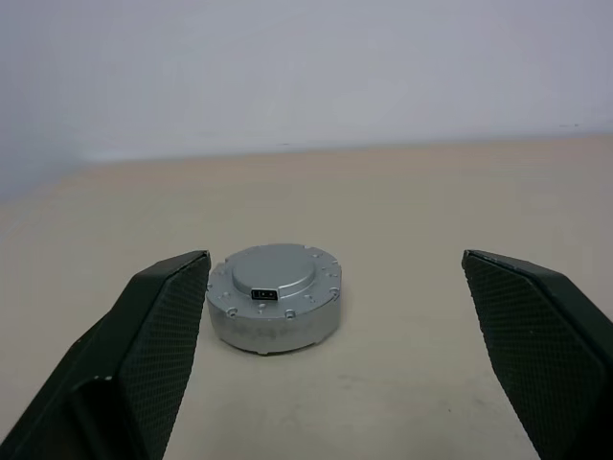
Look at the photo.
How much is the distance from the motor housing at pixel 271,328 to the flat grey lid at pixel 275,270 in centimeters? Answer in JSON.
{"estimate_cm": 3.9}
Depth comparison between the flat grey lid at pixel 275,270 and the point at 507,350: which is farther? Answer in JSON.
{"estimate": "flat grey lid at pixel 275,270"}
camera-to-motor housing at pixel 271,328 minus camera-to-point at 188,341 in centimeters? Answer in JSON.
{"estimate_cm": 11.9}
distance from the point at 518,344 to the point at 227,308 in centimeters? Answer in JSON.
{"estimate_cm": 16.0}
